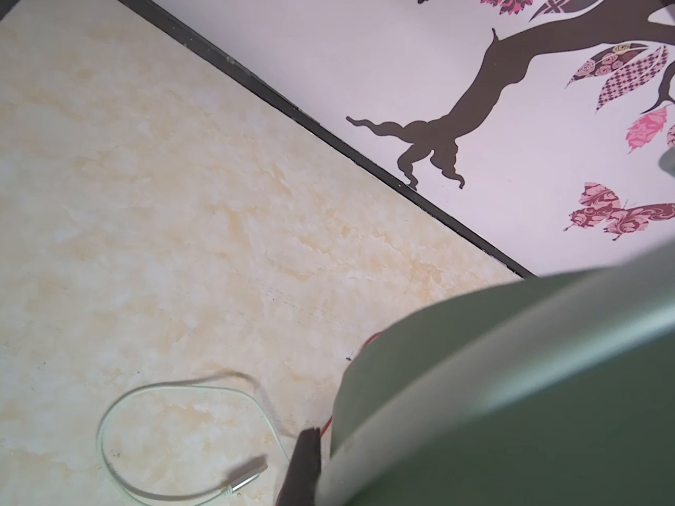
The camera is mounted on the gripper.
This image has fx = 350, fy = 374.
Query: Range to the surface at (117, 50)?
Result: roughly 16.8 in
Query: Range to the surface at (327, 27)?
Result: roughly 18.1 in
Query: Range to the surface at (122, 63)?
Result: roughly 16.8 in
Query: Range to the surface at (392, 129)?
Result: roughly 23.0 in
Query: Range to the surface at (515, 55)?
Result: roughly 17.2 in
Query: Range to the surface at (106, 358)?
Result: roughly 14.2 in
